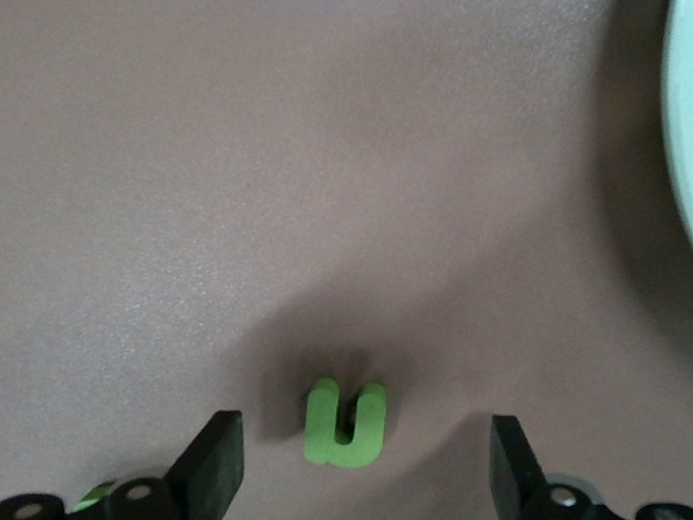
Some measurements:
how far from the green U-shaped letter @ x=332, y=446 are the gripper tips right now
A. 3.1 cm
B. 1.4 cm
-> B. 1.4 cm
